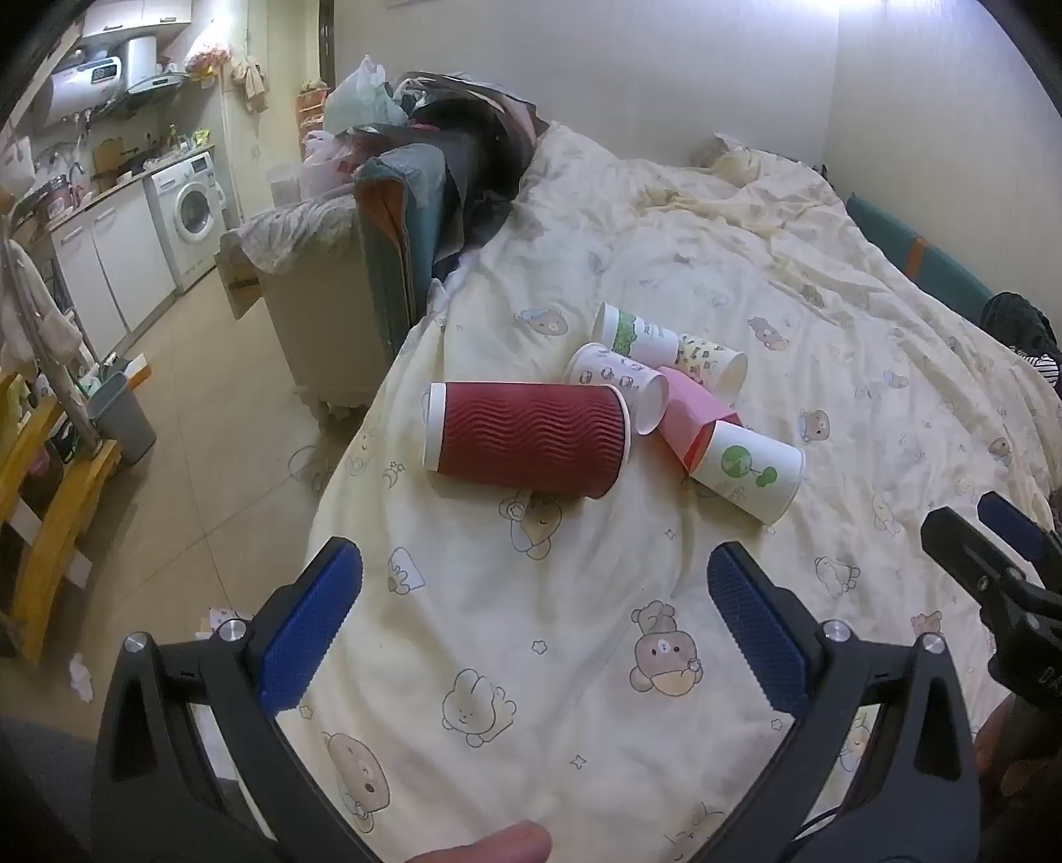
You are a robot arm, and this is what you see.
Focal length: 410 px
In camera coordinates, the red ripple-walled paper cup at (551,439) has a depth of 25.9 cm.
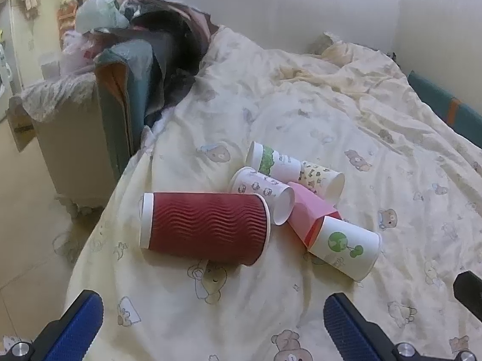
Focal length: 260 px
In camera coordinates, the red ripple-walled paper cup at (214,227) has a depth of 26.0 cm.
